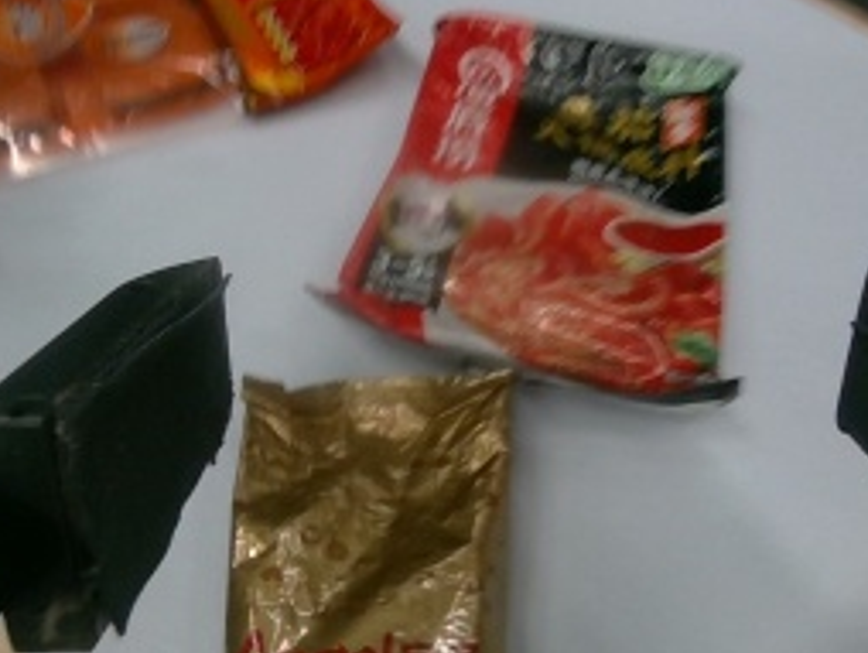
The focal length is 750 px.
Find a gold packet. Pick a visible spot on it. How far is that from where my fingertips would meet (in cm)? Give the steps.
Where the fingertips would meet: pixel (518, 309), depth ~ 11.2 cm
Gold packet: pixel (367, 548), depth ~ 21.9 cm
Forward = object depth - fingertip depth = 21.9 - 11.2 = 10.7 cm
Right of the fingertips ~ -3.6 cm
Down from the fingertips ~ 7.7 cm
Straight-line distance = sqrt(forward**2 + right**2 + down**2) = sqrt(10.7**2 + (-3.6)**2 + 7.7**2) = 13.7 cm
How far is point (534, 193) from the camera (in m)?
0.309
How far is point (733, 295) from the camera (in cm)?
31.2
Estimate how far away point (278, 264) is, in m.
0.308
